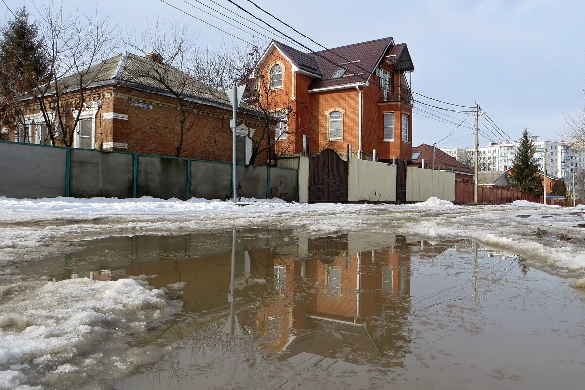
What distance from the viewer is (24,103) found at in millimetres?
19500

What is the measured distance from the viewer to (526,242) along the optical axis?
630 centimetres

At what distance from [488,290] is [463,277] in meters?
0.51

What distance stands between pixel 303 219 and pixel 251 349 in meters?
8.51

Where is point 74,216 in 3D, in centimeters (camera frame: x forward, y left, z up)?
(961, 476, -48)

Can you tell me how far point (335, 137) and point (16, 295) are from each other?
2785 cm

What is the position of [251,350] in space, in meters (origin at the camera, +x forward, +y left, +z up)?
(2.33, 0.21, -0.82)

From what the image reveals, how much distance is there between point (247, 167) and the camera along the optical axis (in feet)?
60.7

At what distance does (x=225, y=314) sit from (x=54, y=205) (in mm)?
10227

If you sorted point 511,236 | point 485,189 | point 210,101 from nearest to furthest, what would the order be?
point 511,236
point 210,101
point 485,189

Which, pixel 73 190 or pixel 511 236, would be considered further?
pixel 73 190

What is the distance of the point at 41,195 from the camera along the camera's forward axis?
42.9 ft

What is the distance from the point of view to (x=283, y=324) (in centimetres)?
277

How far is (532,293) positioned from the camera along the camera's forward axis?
143 inches

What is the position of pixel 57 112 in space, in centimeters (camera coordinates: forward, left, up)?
(1847, 985, 345)

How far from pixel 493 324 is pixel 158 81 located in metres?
18.3

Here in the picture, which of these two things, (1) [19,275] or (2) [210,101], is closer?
(1) [19,275]

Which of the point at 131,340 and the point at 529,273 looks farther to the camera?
the point at 529,273

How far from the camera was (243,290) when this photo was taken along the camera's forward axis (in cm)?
358

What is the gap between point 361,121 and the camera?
1141 inches

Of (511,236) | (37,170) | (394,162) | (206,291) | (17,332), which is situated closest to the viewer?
(17,332)

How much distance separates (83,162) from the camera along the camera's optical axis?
13.8 meters

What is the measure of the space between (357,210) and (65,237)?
1064 cm
